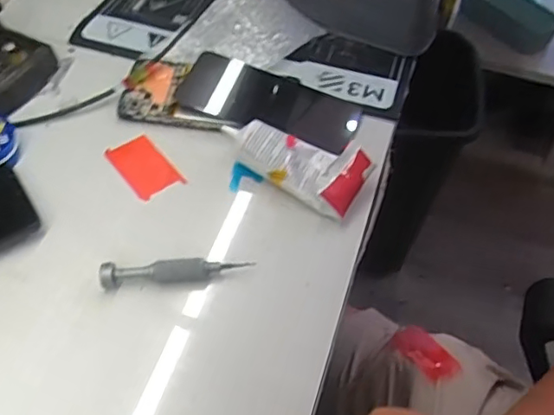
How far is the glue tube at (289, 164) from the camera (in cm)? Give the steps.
Opposite edges: (224, 128), (351, 204)
Real size across the line of sight ≈ 12.3 cm
Apparent size = sqrt((351 - 224)^2 + (204 - 128)^2) = 148 px
Focal length ≈ 570 px
Depth = focal length * real size / apparent size = 570 * 12.3 / 148 = 47.4 cm
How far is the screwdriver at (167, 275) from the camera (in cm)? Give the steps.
Opposite edges: (98, 272), (255, 264)
Real size across the line of sight ≈ 11.3 cm
Apparent size = sqrt((255 - 98)^2 + (272 - 264)^2) = 157 px
Depth = focal length * real size / apparent size = 570 * 11.3 / 157 = 41.0 cm
